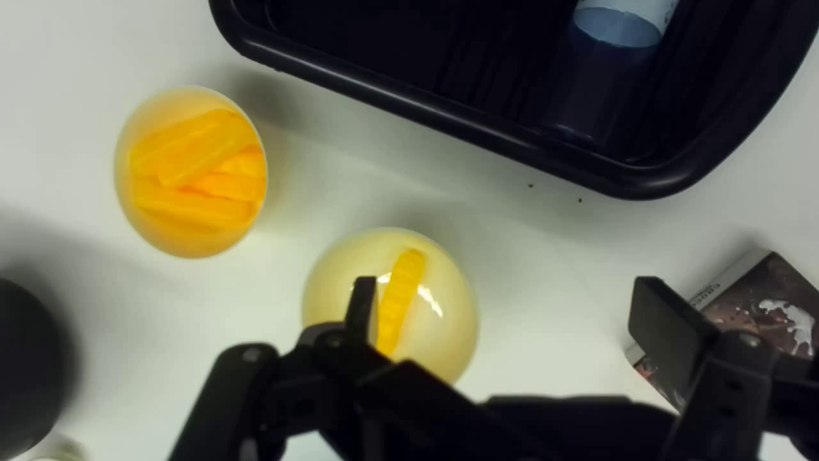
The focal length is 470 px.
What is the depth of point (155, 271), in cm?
27.7
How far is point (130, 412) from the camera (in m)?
0.292
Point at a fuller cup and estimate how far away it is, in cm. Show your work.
Pixel: (166, 115)
Endpoints: (190, 87), (190, 258)
Size in the image = 258 − 87 = 171 px
Physical size ≈ 8.4 cm
Depth = focal length × physical size / size in the image = 470 × 8.4 / 171 = 23.1 cm
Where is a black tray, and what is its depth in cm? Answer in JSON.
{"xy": [409, 105], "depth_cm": 20.3}
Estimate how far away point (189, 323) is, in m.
0.277
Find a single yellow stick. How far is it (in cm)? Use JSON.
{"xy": [403, 282], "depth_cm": 21.8}
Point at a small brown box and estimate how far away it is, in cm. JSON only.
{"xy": [774, 307], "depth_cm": 20.2}
